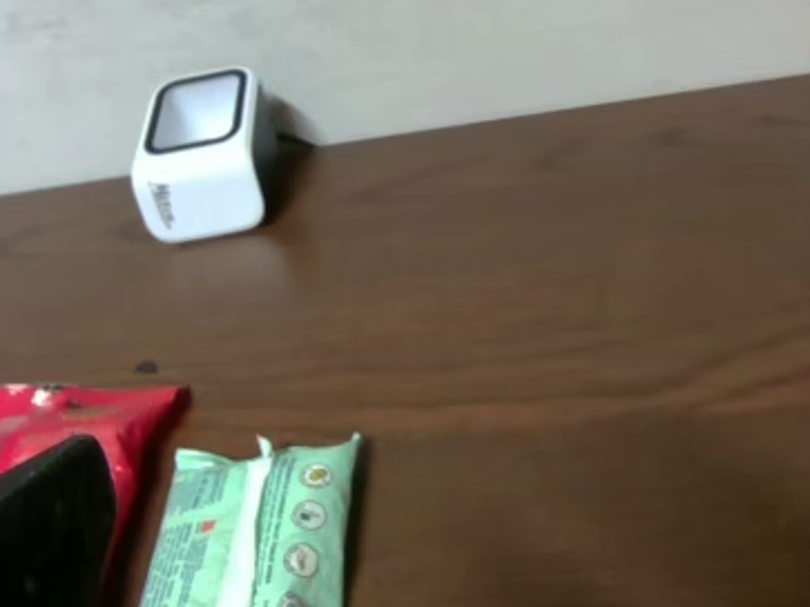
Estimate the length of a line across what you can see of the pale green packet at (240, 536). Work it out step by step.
Real size ~ 7.0 cm
Opposite edges: (159, 536), (344, 536)
Size in pixels = 344 - 159 = 185 px
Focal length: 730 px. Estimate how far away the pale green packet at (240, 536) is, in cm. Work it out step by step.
Distance from the camera = focal length * real size / size in pixels = 730 * 7.0 / 185 = 27.6 cm
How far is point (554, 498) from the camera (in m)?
0.286
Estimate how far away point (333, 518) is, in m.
0.273
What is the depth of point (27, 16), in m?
0.585
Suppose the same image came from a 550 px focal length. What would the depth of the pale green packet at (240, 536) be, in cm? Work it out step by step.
Distance from the camera = focal length * real size / size in pixels = 550 * 7.0 / 185 = 20.8 cm
